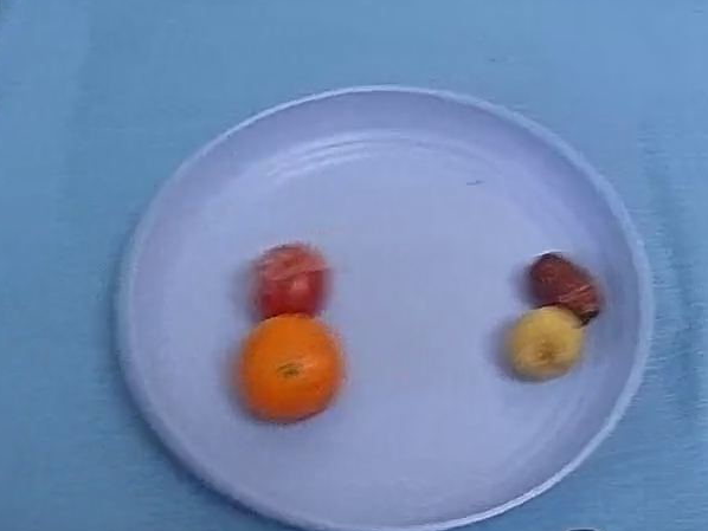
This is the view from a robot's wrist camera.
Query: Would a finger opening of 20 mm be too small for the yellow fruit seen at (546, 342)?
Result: Yes
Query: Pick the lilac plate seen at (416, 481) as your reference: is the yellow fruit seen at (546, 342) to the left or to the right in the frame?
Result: right
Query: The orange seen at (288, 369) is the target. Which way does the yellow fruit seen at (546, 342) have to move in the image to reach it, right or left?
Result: left
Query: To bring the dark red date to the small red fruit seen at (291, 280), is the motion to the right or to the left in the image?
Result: left
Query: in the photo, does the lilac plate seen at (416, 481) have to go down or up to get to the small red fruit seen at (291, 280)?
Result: up
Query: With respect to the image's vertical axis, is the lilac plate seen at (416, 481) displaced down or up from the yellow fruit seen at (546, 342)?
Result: down
